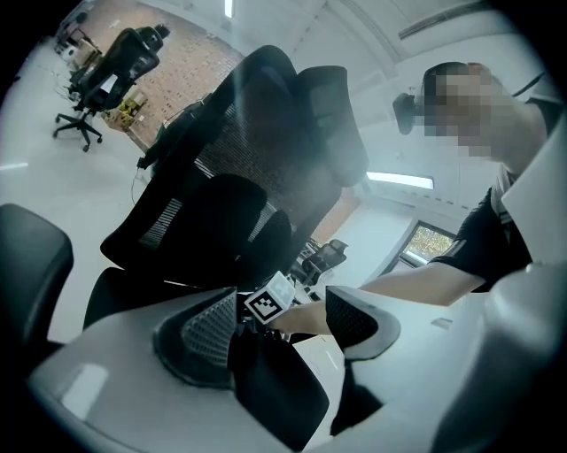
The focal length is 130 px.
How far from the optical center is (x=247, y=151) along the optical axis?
225mm

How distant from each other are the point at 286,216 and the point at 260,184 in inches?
4.86

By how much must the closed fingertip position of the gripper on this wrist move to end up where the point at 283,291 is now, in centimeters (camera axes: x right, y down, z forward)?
(-1.1, 8.7, 15.9)

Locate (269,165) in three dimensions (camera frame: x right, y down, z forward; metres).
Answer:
(-0.031, -0.126, 0.268)

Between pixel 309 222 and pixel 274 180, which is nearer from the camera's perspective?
pixel 274 180

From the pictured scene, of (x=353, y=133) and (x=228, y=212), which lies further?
(x=353, y=133)

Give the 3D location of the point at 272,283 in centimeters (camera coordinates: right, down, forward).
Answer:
(-2.5, 12.1, 26.4)

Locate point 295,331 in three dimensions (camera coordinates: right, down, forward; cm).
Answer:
(2.4, 23.5, 25.1)

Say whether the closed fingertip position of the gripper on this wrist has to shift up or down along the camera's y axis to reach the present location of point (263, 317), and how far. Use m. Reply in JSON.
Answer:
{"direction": "down", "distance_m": 0.136}

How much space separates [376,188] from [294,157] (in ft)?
10.768

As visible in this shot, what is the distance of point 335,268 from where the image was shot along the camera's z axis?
257.6cm

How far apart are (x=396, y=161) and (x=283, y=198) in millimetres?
2646

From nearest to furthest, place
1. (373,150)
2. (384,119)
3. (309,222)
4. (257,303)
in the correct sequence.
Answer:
1. (257,303)
2. (309,222)
3. (384,119)
4. (373,150)

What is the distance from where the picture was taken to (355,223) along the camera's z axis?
2895 mm

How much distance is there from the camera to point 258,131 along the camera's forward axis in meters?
0.220

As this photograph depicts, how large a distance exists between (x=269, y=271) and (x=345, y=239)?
2807mm

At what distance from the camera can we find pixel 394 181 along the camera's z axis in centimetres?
174.5

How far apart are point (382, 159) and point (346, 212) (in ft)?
4.776

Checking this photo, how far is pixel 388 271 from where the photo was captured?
2.064m

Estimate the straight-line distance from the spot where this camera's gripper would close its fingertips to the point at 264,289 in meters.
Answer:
0.161

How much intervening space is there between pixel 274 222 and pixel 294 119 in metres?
0.250

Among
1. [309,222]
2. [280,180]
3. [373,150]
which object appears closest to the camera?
[280,180]

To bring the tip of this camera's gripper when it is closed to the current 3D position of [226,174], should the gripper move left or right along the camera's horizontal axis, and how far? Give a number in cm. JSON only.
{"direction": "left", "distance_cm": 11.0}

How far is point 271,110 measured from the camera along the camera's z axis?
0.213 m

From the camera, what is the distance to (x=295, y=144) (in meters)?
0.285

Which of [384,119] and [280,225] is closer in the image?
[280,225]

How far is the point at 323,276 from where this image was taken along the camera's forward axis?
258.3 centimetres
